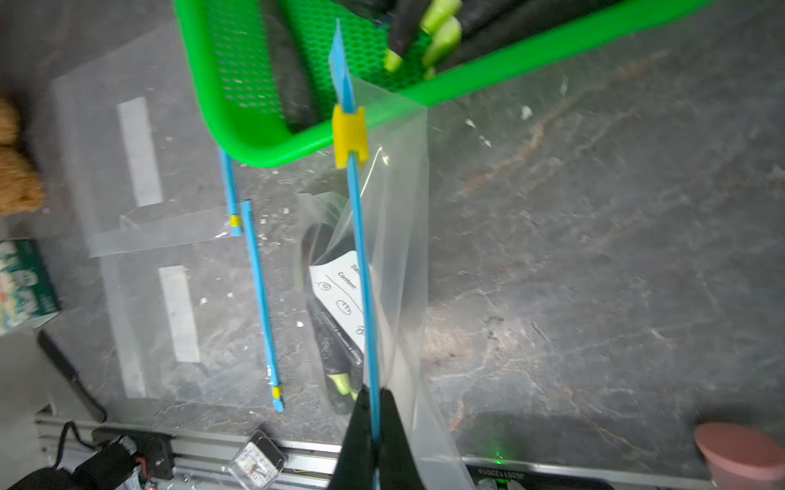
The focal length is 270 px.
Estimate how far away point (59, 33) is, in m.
0.418
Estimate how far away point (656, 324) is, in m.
0.236
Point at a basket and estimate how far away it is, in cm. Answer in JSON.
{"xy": [222, 27], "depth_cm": 24.8}
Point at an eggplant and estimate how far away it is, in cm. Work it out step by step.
Location: (290, 75)
Opposite edges: (272, 68), (302, 60)
Apparent span = √((302 - 272)² + (68 - 60)²) = 31 px
Physical span ≈ 3.2 cm
Distance = focal length × physical span / apparent span = 270 × 3.2 / 31 = 27.9 cm
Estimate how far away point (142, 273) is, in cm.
42.5
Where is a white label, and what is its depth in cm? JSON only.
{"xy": [132, 111], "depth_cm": 39.1}
